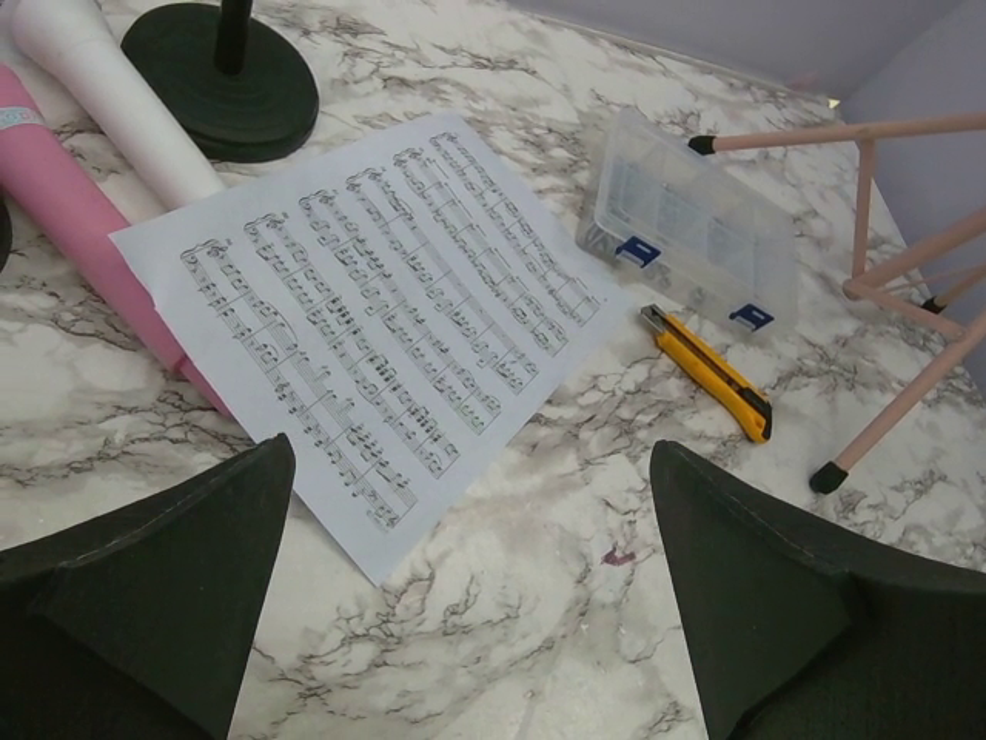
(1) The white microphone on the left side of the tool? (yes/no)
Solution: yes
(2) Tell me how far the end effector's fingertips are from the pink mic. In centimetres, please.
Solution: 27
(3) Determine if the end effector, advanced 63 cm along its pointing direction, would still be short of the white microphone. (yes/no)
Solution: no
